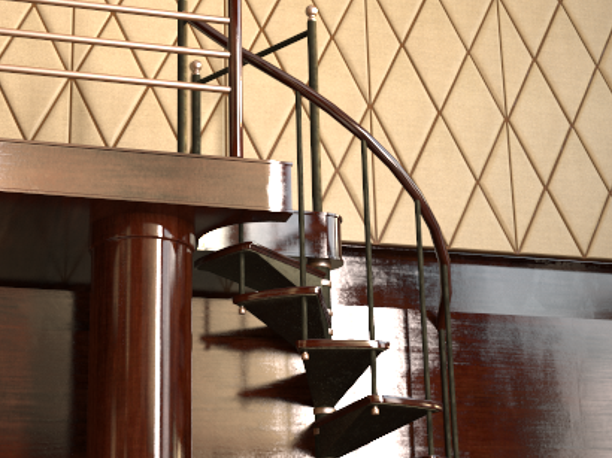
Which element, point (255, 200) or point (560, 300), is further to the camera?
point (560, 300)

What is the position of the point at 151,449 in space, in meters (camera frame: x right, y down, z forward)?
(-0.44, 0.63, 3.74)

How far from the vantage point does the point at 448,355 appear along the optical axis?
4.29 meters

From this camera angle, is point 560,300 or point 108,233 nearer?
point 108,233

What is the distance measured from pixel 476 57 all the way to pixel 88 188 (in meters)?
2.32

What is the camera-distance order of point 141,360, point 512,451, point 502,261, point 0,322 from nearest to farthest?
point 141,360 → point 0,322 → point 512,451 → point 502,261

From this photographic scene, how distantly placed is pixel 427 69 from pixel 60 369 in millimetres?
2188

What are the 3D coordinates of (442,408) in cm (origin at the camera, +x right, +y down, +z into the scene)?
(46, 60, 446)

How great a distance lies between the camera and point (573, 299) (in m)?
5.49

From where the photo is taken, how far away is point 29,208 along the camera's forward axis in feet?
12.7

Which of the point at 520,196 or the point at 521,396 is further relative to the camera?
the point at 520,196

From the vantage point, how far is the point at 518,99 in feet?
18.4

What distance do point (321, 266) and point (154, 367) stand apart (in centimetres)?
86

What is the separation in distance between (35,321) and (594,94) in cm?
276

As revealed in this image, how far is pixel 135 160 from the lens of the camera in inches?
153

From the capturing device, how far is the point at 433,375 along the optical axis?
4483 millimetres

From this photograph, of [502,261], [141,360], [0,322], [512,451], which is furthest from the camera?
[502,261]

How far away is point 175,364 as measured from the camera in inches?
152

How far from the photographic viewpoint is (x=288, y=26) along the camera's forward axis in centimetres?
540

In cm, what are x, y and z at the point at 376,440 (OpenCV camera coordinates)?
(23, 70, 435)

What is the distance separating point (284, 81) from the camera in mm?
4258

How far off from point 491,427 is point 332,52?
1.76 m

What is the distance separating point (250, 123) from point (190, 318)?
141 centimetres
